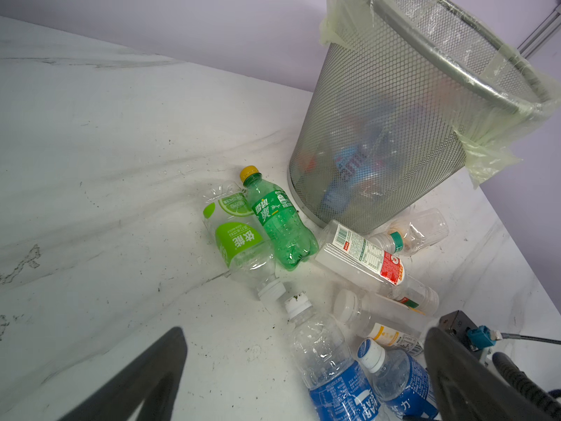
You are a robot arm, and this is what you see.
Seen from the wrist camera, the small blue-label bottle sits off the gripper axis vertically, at 21.0 centimetres down.
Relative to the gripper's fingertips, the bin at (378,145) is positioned 8.6 centimetres to the right, 2.4 centimetres up and 21.3 centimetres forward.
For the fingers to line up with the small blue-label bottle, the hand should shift 11.3 centimetres to the right.
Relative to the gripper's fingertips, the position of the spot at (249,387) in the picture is lower.
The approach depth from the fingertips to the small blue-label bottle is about 10.4 centimetres.
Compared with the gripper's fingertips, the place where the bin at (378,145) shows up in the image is higher.
